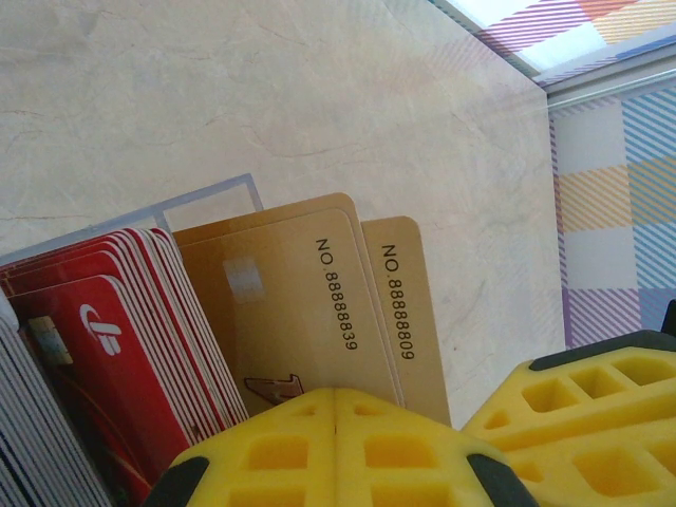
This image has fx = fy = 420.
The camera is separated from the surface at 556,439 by 8.7 cm.
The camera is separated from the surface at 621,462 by 7.7 cm.
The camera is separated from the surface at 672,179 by 55.0 cm.
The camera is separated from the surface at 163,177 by 17.7 cm.
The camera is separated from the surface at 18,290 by 8.2 cm.
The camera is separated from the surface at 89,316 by 7.6 cm.
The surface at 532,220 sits 50.1 cm from the camera.
